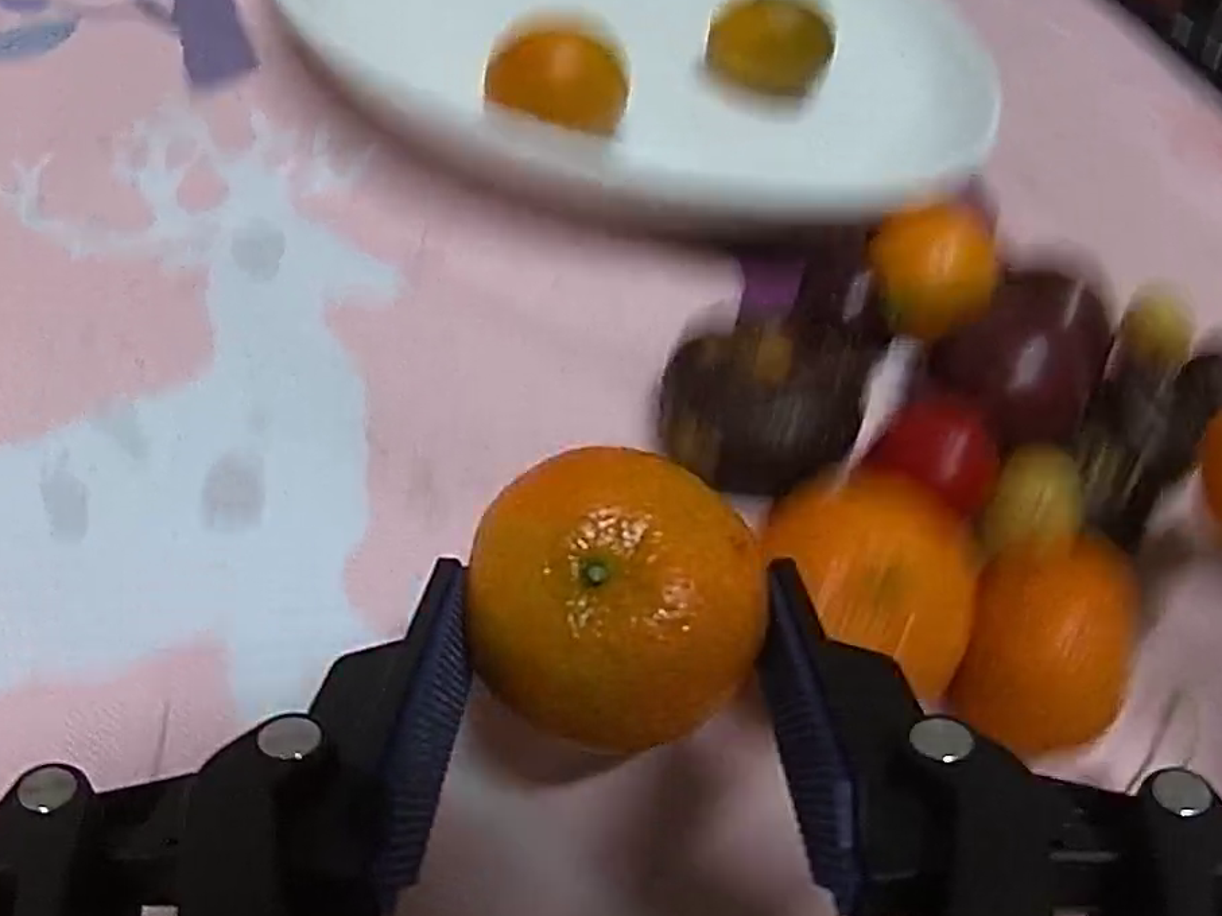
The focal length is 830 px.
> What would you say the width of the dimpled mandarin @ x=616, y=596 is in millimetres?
about 40 millimetres
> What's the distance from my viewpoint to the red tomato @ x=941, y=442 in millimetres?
about 160 millimetres
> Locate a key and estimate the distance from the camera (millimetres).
I don't see the key anywhere in the frame.
